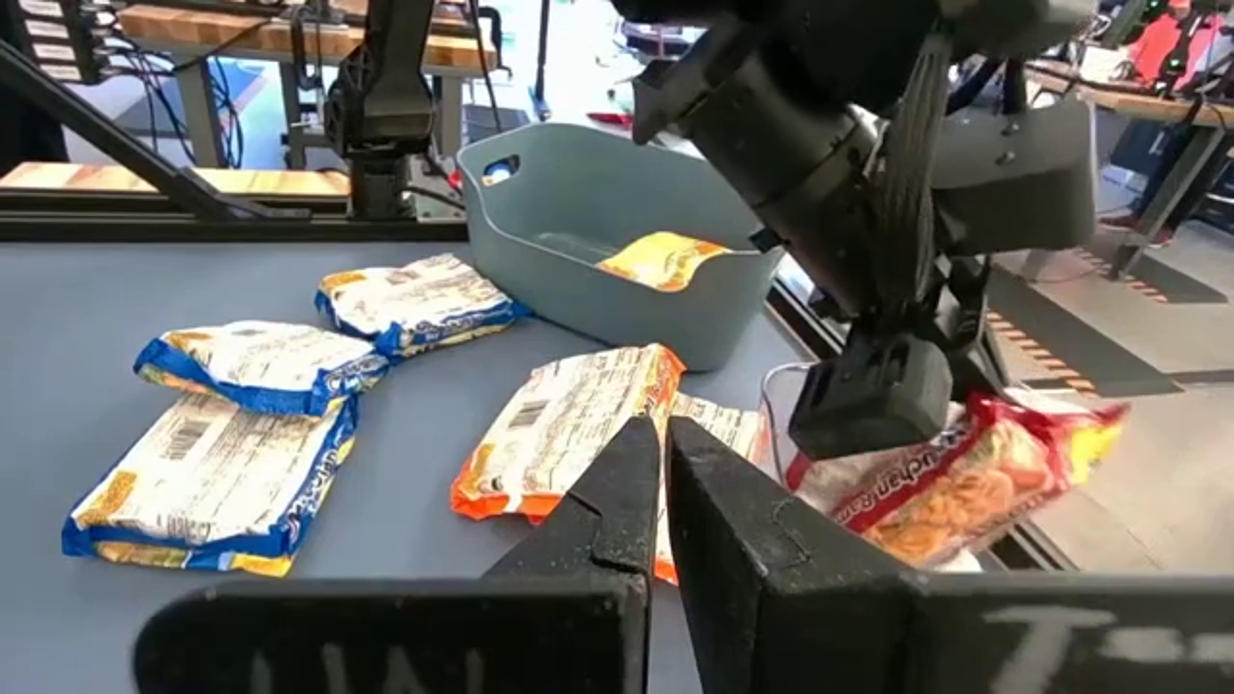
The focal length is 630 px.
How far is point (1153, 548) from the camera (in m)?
1.576
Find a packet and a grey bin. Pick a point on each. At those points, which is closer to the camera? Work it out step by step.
Packet: pixel (290, 369), depth ≈ 34.7 cm
Grey bin: pixel (598, 191), depth ≈ 63.2 cm
Compare the depths: 34.7 < 63.2
Closer to the camera: packet
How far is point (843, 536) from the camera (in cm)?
6.6
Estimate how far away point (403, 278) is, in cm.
50.8
